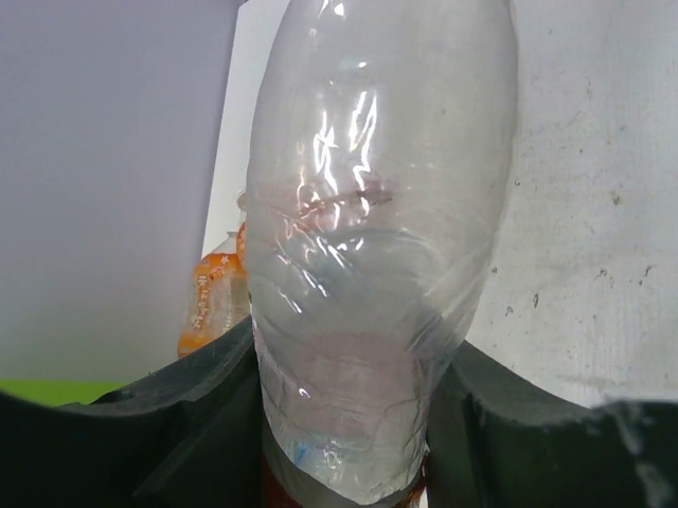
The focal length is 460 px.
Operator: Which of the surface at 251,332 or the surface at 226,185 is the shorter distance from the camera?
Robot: The surface at 251,332.
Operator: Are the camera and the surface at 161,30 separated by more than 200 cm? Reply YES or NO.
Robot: NO.
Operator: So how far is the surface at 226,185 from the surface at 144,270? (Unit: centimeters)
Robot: 17.7 cm.
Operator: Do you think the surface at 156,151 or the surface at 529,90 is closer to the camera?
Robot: The surface at 529,90.
